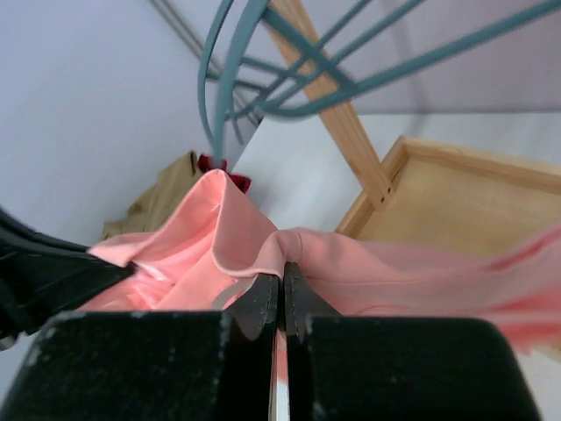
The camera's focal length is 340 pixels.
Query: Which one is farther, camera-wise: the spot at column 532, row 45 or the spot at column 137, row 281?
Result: The spot at column 532, row 45
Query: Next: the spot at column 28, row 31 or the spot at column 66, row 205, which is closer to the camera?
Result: The spot at column 28, row 31
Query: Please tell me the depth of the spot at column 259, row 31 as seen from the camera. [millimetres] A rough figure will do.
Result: 715 mm
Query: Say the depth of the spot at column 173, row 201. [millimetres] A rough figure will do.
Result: 644 mm
